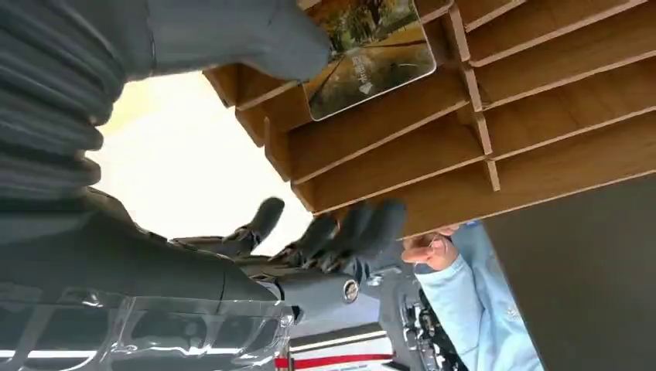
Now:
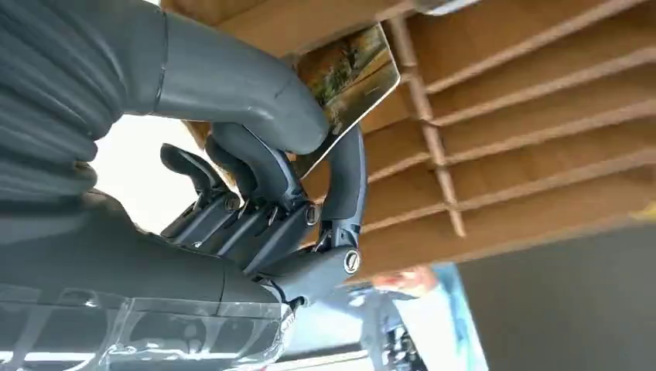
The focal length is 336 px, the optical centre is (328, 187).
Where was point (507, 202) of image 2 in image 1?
[547, 152]
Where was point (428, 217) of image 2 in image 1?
[462, 170]
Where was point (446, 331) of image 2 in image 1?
[468, 304]
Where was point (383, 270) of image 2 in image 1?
[416, 227]
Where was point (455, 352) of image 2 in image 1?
[477, 324]
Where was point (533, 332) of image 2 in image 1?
[571, 289]
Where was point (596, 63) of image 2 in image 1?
out of view
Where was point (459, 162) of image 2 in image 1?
[497, 107]
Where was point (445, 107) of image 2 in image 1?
[484, 45]
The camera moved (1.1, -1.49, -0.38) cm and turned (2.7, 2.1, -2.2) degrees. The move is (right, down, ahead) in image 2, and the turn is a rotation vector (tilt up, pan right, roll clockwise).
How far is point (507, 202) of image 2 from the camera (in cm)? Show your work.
In image 1: (547, 152)
Lens distortion: small
Corrected for the turn = (547, 152) rotated by (-2.7, -2.1, 2.2) degrees = (530, 177)
Disparity in y = 177 - 202 = -25 px
Pixels from centre = 177 - 187 = -10 px
Depth = (focal length * move down - pixels from centre * move ahead) / disparity = (336 * (-1.49) - (-10) * (-0.38)) / (-25) = (-500.64 - 3.8) / (-25) = -504.44 / (-25) = 20.2 cm
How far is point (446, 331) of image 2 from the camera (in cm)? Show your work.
In image 1: (468, 304)
Lens distortion: small
Corrected for the turn = (468, 304) rotated by (-2.7, -2.1, 2.2) degrees = (451, 325)
Disparity in y = 325 - 331 = -6 px, too small to triangulate
Estimated depth ~ 75.5 cm
